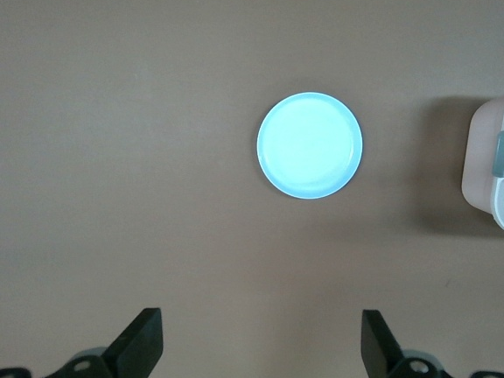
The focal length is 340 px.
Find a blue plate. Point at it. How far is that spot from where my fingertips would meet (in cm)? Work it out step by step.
Where the fingertips would meet: pixel (261, 328), depth ≈ 16.4 cm
Blue plate: pixel (310, 135), depth ≈ 60.7 cm
Ahead = object depth - fingertip depth = 60.7 - 16.4 = 44.3 cm
Right of the fingertips ≈ 5.9 cm
Down from the fingertips ≈ -17.9 cm
Straight-line distance = √(ahead² + right² + down²) = √(44.3² + 5.9² + (-17.9)²) = 48.1 cm
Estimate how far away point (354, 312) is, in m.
0.670
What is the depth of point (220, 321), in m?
0.666
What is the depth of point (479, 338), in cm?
68.8
